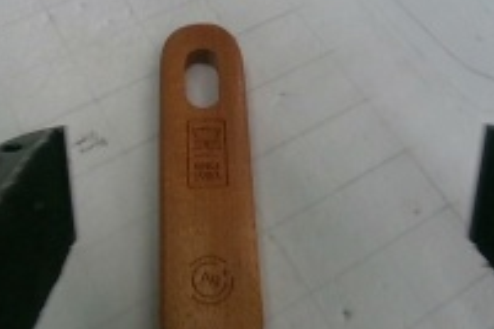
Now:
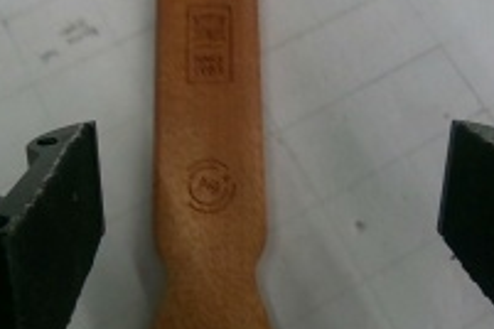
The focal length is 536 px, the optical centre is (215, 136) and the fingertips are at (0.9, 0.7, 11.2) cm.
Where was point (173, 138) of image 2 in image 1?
[177, 237]
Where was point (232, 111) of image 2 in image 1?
[229, 212]
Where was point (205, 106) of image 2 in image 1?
[205, 208]
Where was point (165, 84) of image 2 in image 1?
[169, 189]
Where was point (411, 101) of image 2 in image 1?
[385, 199]
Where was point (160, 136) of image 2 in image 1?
[166, 235]
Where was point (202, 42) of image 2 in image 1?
[201, 152]
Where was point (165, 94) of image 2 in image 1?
[169, 198]
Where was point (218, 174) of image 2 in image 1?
[218, 269]
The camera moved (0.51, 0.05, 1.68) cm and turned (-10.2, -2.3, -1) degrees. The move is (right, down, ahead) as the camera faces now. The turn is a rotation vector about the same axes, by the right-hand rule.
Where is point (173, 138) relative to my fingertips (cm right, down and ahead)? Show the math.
Match in image 1: (177, 237)
Lens distortion: small
Without the rotation = (177, 237) rotated by (10.2, 2.3, 1) degrees = (198, 140)
Shift in x = 198 - 173 = 25 px
Pixels from centre = 198 - 215 = -17 px
Depth = (focal length * move right - pixels from centre * move ahead) / shift = (536 * 0.51 - (-17) * 1.68) / 25 = (273.36 - (-28.56)) / 25 = 301.92 / 25 = 12.1 cm
Right of the camera = (x - centre x) * depth / focal length = (173 - 215) * 12.1 / 536 = -0.9 cm
Down from the camera = (y - centre y) * depth / focal length = (138 - 136) * 12.1 / 536 = 0.0 cm
From the fingertips = (right, down, depth) - fingertips = (-0.9, 0.0, 12.1) - (0.9, 0.7, 11.2) = (-1.8, -0.7, 0.9) cm
If I closed now, would that point be between the fingertips? maybe
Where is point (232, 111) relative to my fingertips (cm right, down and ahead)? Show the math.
Match in image 1: (229, 212)
Lens distortion: small
Without the rotation = (229, 212) rotated by (10.2, 2.3, 1) degrees = (250, 117)
Shift in x = 250 - 232 = 18 px
Pixels from centre = 250 - 215 = 35 px
Depth = (focal length * move right - pixels from centre * move ahead) / shift = (536 * 0.51 - 35 * 1.68) / 18 = (273.36 - 58.8) / 18 = 214.56 / 18 = 11.9 cm
Right of the camera = (x - centre x) * depth / focal length = (232 - 215) * 11.9 / 536 = 0.4 cm
Down from the camera = (y - centre y) * depth / focal length = (111 - 136) * 11.9 / 536 = -0.6 cm
From the fingertips = (right, down, depth) - fingertips = (0.4, -0.6, 11.9) - (0.9, 0.7, 11.2) = (-0.5, -1.3, 0.7) cm
If I closed now, would that point be between the fingertips? maybe
